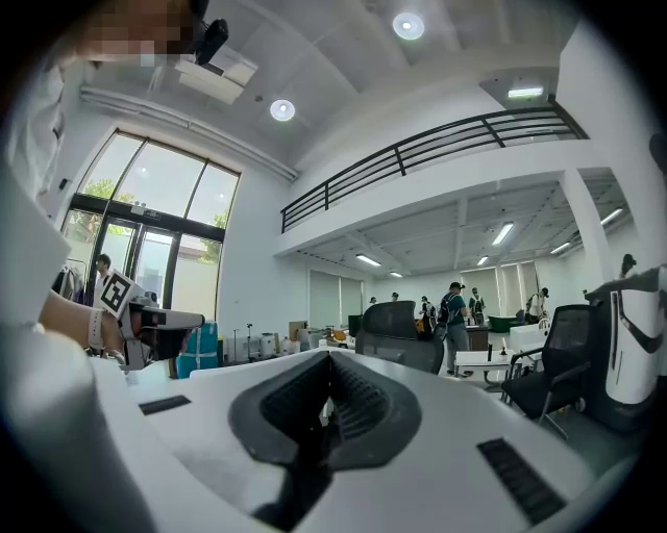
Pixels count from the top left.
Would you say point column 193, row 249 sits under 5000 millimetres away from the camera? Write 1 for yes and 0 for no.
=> 1
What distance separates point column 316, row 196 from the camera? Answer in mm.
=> It's 3207 millimetres away.
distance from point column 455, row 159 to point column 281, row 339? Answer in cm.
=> Around 472 centimetres.
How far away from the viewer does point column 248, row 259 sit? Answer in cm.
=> Roughly 334 centimetres.
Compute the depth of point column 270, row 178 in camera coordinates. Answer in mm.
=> Estimated at 3925 millimetres.
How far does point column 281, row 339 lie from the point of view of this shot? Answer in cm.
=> I'd say 364 centimetres.
